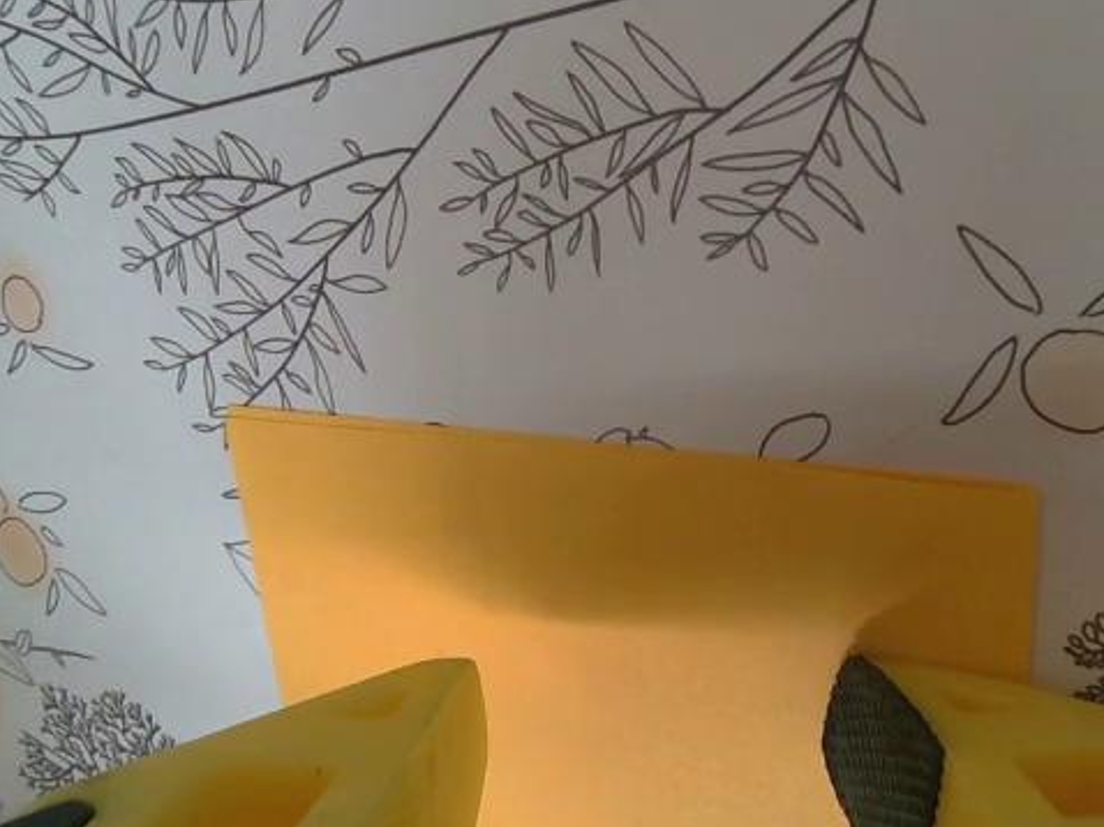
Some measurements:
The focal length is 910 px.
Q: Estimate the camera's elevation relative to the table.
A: about 7.9 centimetres
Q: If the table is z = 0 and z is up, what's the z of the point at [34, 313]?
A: about 0.0 centimetres
